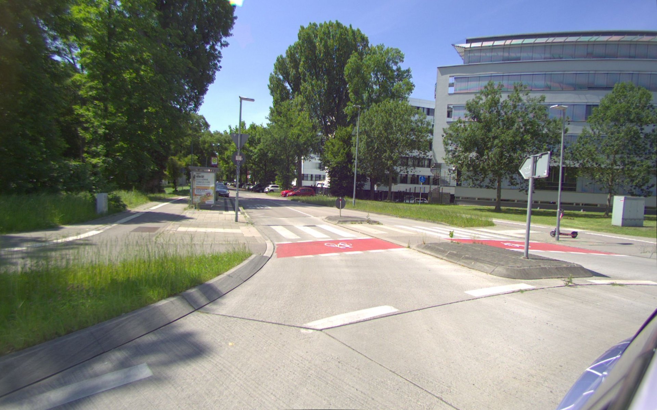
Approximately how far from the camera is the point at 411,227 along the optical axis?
599 inches

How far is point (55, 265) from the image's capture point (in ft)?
16.4

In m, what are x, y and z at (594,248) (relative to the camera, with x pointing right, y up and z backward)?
(9.07, -1.53, -11.41)

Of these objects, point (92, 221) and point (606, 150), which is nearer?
point (92, 221)

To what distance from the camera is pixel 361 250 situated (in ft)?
28.7

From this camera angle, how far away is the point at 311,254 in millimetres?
8147

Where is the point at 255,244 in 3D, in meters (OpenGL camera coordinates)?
(-1.86, -1.14, -9.26)

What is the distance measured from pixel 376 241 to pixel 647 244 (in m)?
10.7

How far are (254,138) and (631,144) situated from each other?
56.8 meters

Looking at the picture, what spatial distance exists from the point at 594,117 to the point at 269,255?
3369 cm

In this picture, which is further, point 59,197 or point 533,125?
point 533,125

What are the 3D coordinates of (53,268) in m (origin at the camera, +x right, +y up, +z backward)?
(-3.77, -0.90, -4.73)

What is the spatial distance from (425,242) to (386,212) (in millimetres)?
15703

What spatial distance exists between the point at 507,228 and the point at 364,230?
833cm

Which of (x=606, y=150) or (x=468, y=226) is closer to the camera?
(x=468, y=226)

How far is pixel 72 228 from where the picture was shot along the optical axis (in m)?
9.92

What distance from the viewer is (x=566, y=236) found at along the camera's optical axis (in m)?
14.3

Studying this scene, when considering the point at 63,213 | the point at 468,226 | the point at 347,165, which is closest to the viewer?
the point at 63,213

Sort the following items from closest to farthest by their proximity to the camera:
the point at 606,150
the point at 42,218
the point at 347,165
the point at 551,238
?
the point at 42,218 < the point at 551,238 < the point at 606,150 < the point at 347,165

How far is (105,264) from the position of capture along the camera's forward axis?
17.9ft

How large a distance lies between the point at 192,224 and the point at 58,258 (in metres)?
7.68

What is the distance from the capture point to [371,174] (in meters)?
49.7

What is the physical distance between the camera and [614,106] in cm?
2785
